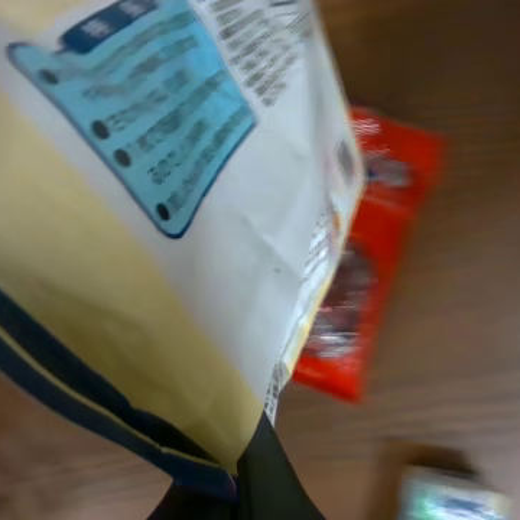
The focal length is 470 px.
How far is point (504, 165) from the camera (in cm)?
28.2
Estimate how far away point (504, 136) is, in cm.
28.0
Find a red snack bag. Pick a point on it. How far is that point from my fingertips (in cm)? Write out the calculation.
Where the fingertips would meet: at (235, 427), depth ~ 9.5 cm
Red snack bag: at (402, 150), depth ~ 27.9 cm
Forward = object depth - fingertip depth = 27.9 - 9.5 = 18.4 cm
Right of the fingertips ~ 9.7 cm
Down from the fingertips ~ -9.9 cm
Straight-line distance = sqrt(forward**2 + right**2 + down**2) = sqrt(18.4**2 + 9.7**2 + (-9.9)**2) = 23.0 cm
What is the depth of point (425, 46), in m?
0.277
